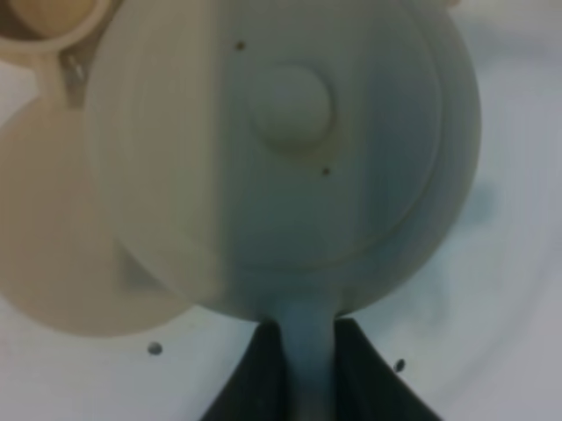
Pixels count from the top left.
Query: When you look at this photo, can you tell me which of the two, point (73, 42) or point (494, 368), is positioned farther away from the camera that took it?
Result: Point (494, 368).
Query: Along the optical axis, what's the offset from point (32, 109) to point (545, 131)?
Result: Approx. 13.2 centimetres.
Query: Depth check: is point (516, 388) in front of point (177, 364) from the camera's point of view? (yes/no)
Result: No.
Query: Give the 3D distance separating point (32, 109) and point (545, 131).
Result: Approx. 29.0 centimetres.
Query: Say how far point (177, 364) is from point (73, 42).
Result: Approx. 16.1 centimetres.
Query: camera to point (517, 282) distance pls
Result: Approx. 35.6 centimetres.
